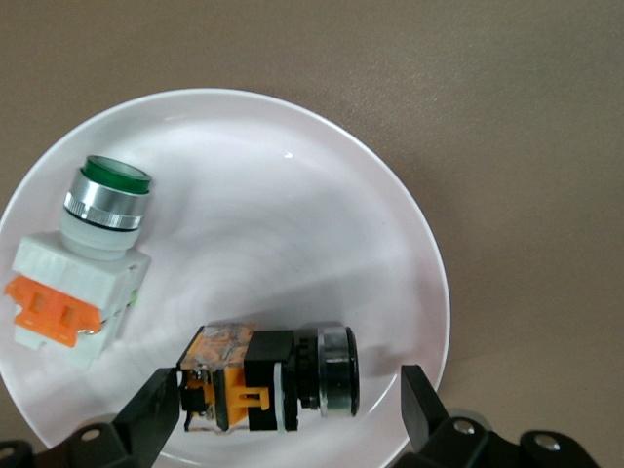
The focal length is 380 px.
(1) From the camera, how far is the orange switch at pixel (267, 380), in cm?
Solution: 13.8cm
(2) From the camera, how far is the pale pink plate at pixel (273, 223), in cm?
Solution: 16.0cm
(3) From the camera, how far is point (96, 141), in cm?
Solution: 14.2cm
